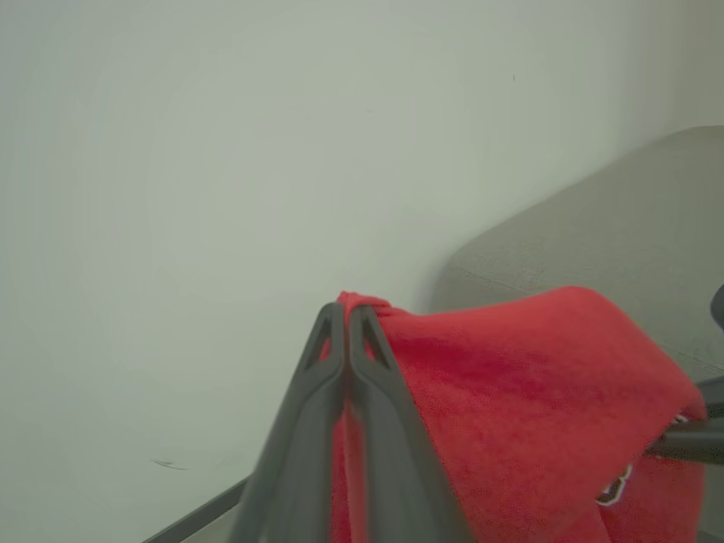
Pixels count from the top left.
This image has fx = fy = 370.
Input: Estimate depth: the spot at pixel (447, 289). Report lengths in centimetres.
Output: 69.3
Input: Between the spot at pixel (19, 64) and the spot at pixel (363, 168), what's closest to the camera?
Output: spot at pixel (19, 64)
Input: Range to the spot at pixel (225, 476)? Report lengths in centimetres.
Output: 66.5
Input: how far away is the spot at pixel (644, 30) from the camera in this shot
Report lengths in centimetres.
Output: 87.1
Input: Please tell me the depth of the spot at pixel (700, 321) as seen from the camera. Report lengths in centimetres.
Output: 41.6
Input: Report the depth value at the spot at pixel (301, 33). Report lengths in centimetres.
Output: 47.4
